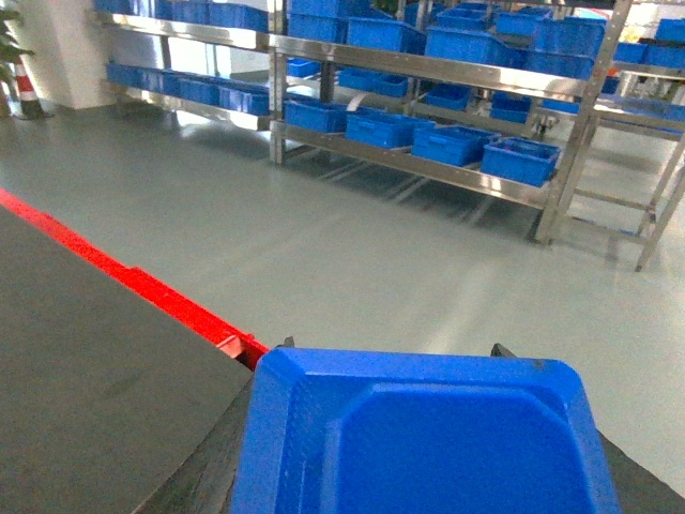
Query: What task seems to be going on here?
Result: A gripper seems to be holding or handling a blue object, perhaps to move it in a storage area.
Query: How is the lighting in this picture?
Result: The scene is brightly lit, with light reflecting off the smooth floor.
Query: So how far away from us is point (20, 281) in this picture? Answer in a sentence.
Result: Along the camera's viewing axis, point (20, 281) is 0.577 metres out.
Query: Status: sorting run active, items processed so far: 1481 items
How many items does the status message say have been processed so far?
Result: The status message says 1481 items have been processed so far.
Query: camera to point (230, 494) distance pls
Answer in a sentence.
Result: The z-distance from the camera to point (230, 494) is 0.064 metres.
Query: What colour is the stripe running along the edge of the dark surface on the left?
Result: Bright red.
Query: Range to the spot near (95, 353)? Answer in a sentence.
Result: The spot near (95, 353) appears at a camera distance of 0.473 metres.
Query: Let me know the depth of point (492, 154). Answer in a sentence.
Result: Point (492, 154) appears at a camera distance of 2.415 metres.
